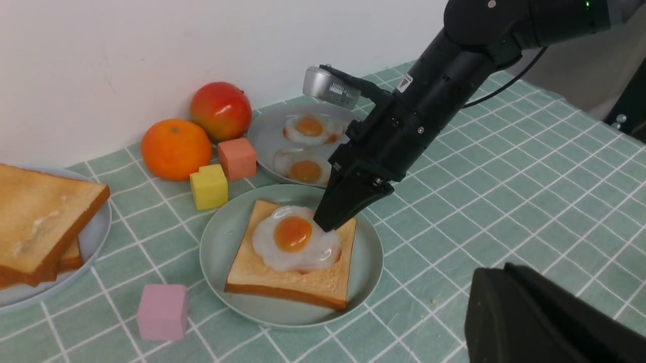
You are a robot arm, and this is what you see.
Moving the egg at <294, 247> toward the plate at <276, 313>: up or down, as seen in the picture?
Down.
Is the 10 cm opening of the gripper too small for the egg? Yes or no?
No.
Should the plate at <276, 313> go down or up in the frame in order to reach the toast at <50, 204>?
Up.
which way does the toast need to move to get to the plate at <276, 313>? left or right?
Right.
In this wrist-camera shot, is the egg to the right or the left of the toast?
Right.
